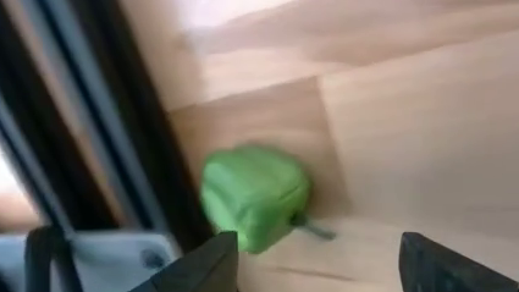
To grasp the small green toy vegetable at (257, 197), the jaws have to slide left.
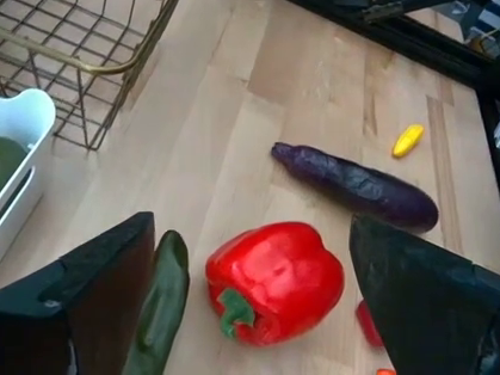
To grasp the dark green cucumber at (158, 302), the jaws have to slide left.
